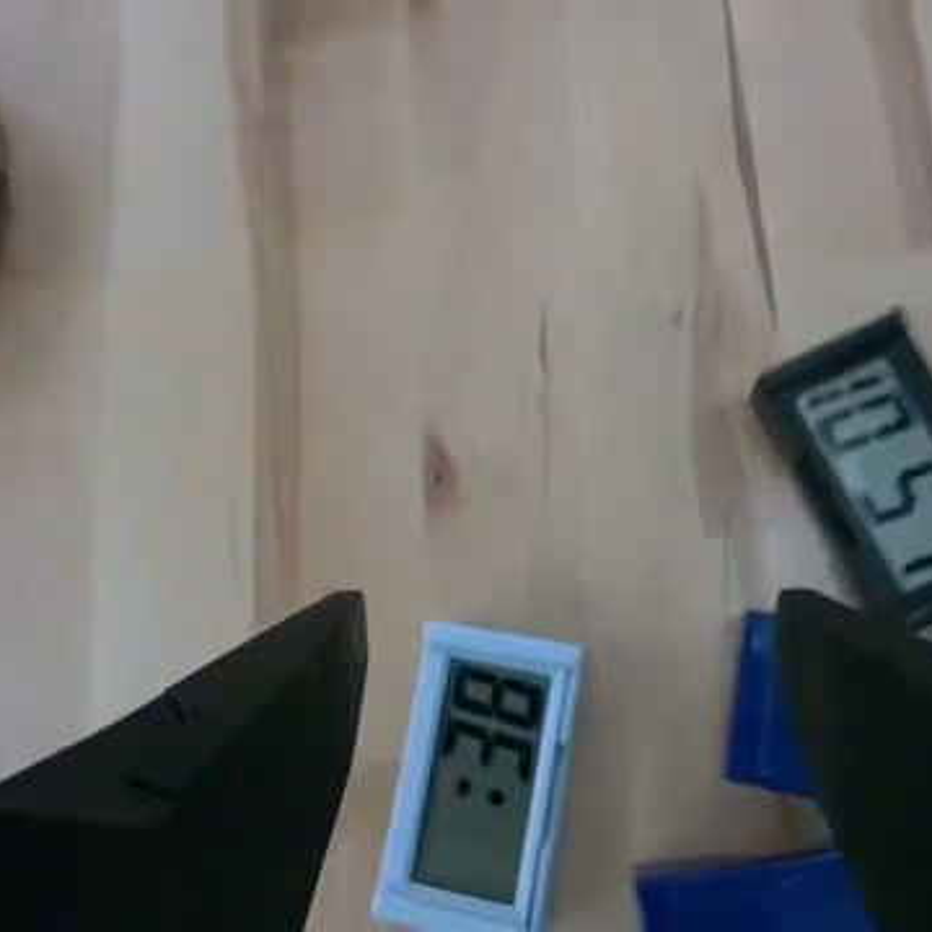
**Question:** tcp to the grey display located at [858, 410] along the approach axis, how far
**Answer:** about 7.2 cm

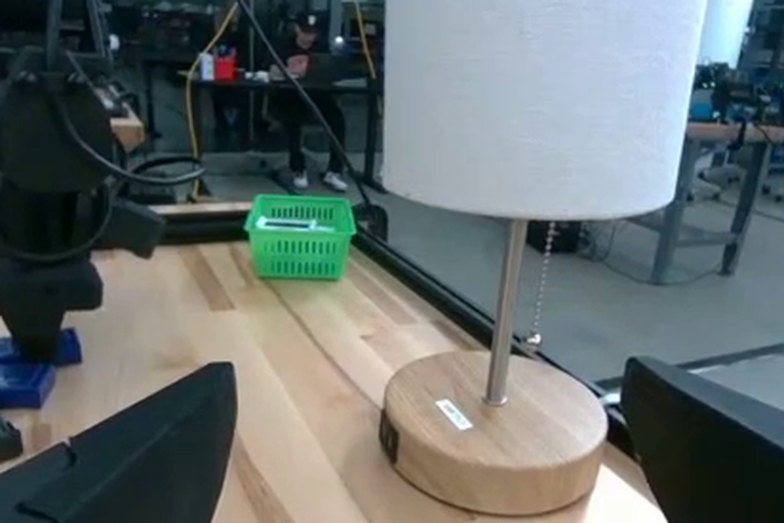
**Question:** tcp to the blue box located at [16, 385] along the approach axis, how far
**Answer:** about 25.7 cm

